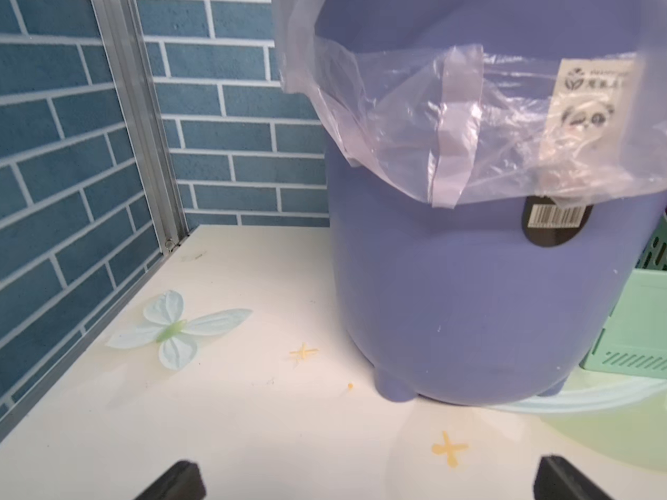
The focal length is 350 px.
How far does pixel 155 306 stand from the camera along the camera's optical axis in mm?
359

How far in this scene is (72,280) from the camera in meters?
0.41

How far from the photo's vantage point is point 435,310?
184 mm

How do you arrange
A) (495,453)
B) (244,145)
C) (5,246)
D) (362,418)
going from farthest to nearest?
(244,145)
(5,246)
(362,418)
(495,453)

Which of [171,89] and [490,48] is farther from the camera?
[171,89]

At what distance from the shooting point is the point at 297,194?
1.695 ft

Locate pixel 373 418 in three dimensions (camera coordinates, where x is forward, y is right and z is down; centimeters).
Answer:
(23.3, 2.7, 10.5)

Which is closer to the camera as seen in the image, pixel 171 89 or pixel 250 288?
pixel 250 288

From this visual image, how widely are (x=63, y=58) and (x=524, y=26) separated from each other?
449 mm

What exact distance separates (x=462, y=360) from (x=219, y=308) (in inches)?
9.37

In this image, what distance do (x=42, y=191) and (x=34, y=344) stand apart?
0.444 feet

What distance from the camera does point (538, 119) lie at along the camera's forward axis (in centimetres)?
11.1

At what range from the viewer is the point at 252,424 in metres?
0.24

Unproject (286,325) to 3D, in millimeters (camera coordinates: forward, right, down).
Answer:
(324, -40, 64)

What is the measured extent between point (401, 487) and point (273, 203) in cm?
40.3

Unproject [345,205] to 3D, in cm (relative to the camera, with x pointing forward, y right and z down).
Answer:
(19.2, 0.8, -2.2)

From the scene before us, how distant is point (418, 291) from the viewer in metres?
0.18

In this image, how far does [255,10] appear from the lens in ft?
1.35

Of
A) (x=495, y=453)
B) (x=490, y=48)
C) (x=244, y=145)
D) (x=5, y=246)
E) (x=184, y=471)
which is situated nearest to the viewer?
(x=184, y=471)

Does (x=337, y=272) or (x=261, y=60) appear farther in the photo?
(x=261, y=60)

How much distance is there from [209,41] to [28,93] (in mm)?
185

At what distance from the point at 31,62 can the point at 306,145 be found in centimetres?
27.2

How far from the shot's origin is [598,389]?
9.26 inches
